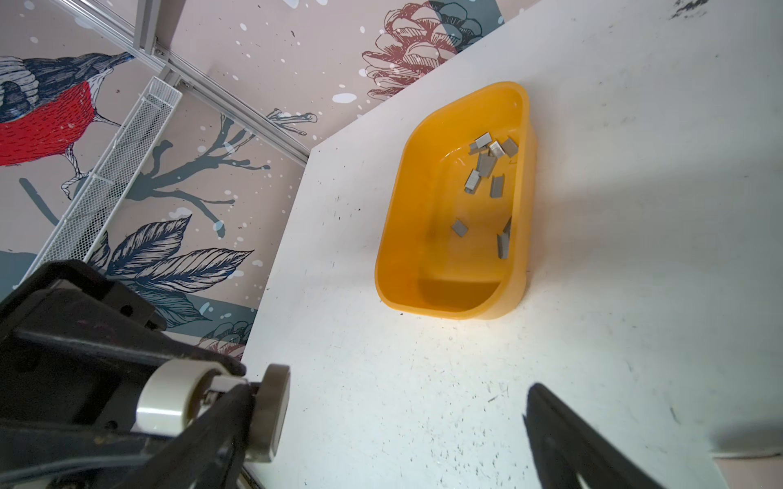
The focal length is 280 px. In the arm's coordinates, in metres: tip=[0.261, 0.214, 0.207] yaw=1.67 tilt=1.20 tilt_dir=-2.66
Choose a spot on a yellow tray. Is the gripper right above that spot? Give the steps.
Yellow tray: at (441, 274)
Where the gripper would land: (561, 414)
Offset right in the image ≈ -0.087 m
Offset up in the image ≈ 0.142 m
Image right, in the arm's axes = (cos(yaw), sin(yaw)) = (cos(1.67), sin(1.67)) = (-0.099, 0.995)
Image up, in the arm's axes = (-sin(yaw), cos(yaw)) = (-0.995, -0.099)
Move = offset right * image right + offset up * image up = -0.087 * (-0.099, 0.995) + 0.142 * (-0.995, -0.099) = (-0.133, -0.101) m
Target = tip + move = (0.261, 0.214) + (-0.133, -0.101) = (0.128, 0.113) m
Length of the move = sqrt((-0.133)^2 + (-0.101)^2) = 0.167 m
Lined up (within 0.02 m)? 0.167 >= 0.02, so no
